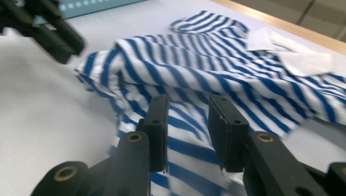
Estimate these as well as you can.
Prompt: How far from the camera would you say the cloth located at <212, 82> is? In metres, please. Leave out the unit.
Response: 0.198

Prompt: camera to the point at <87, 145> distance pls
In metres, please. Leave out the unit.
Response: 0.171

Prompt: Not the pixel distance, the real one: how far is the cloth located at <212, 82> from the point at <244, 51>? In metres, please. Leave out the unit.
Response: 0.128

Prompt: Assess if the point at <244, 51> is at a larger distance from the camera than the point at <88, 27>.
Response: Nope.

Prompt: distance camera the point at <280, 60>
In metres, please. Leave out the unit.
Response: 0.259

Prompt: how far the point at <280, 60> from the point at <29, 88>
In metres, please. Leave out the unit.
Response: 0.345

Prompt: the depth at the point at <160, 32>? In metres, please. Leave out the unit.
Response: 0.326

Prompt: how much further is the point at <333, 54> than the point at <29, 88> from the cam
In metres, please. Leave out the unit.
Response: 0.068

